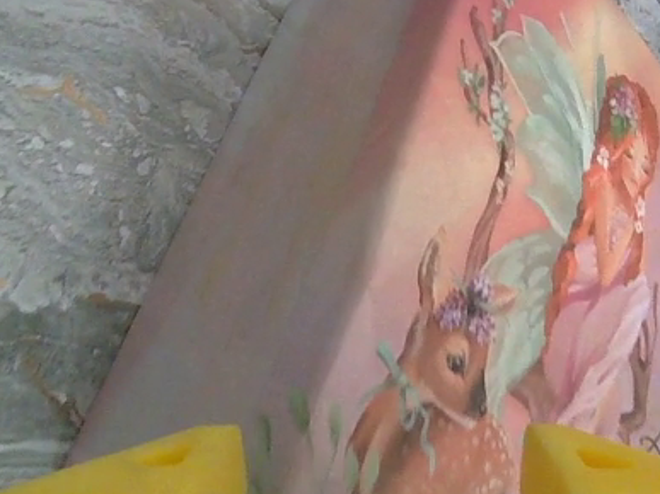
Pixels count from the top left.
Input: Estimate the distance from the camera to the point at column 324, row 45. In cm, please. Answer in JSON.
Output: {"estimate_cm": 16.7}
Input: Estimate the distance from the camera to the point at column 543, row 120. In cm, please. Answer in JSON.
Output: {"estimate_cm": 14.6}
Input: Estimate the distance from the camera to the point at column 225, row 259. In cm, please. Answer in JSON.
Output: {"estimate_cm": 15.4}
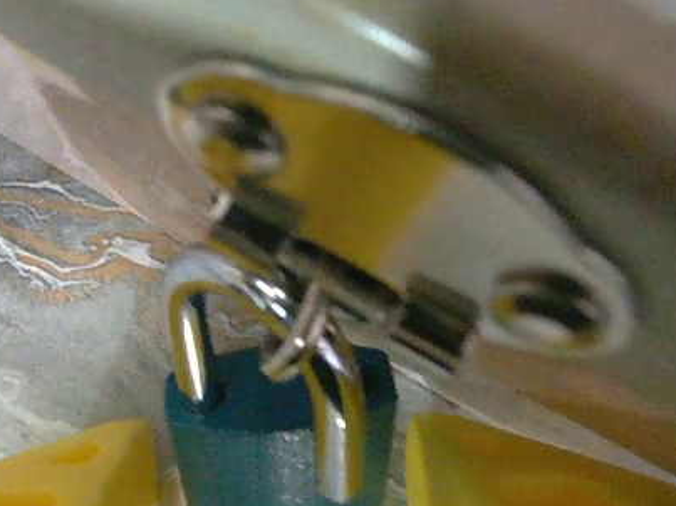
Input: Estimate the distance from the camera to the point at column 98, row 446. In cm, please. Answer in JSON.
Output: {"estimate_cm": 8.2}
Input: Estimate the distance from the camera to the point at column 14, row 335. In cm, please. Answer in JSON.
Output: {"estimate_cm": 9.6}
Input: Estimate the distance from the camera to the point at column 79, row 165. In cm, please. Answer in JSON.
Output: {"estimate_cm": 9.9}
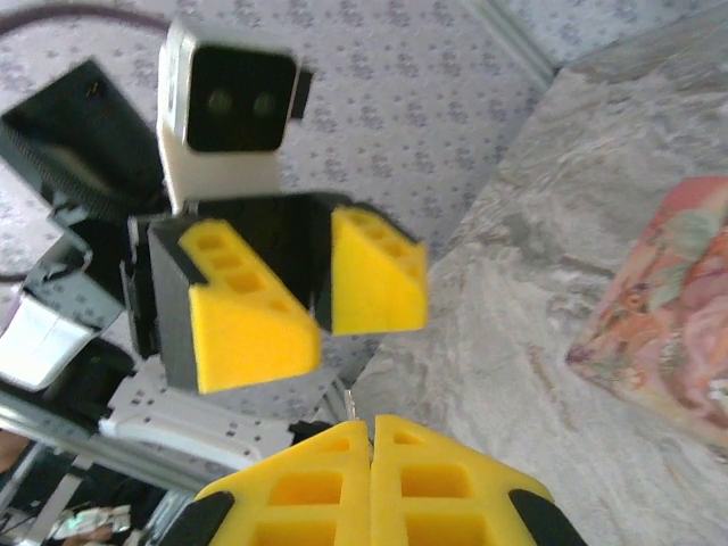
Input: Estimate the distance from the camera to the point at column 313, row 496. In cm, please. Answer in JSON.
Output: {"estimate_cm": 7.4}
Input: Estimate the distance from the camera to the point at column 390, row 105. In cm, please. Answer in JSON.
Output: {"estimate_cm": 78.3}
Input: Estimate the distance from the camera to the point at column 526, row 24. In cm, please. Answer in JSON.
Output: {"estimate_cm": 79.4}
